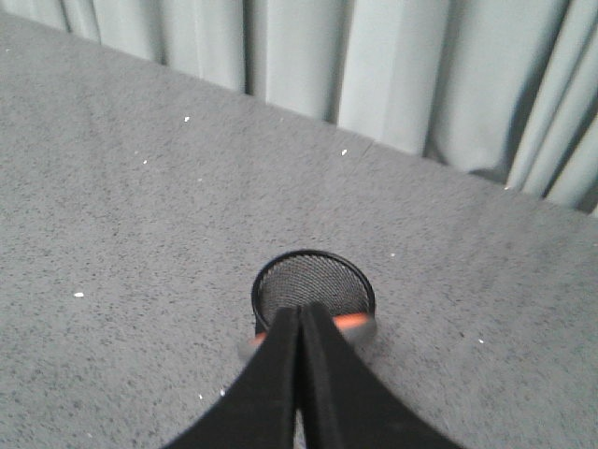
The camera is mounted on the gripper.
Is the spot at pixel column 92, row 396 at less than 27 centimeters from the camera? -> nope
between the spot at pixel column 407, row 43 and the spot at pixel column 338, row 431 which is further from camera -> the spot at pixel column 407, row 43
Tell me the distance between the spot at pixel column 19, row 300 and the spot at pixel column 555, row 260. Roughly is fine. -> 53 centimeters
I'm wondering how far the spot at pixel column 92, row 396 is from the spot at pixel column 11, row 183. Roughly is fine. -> 29 centimeters
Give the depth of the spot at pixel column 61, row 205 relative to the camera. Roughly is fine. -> 50 centimeters
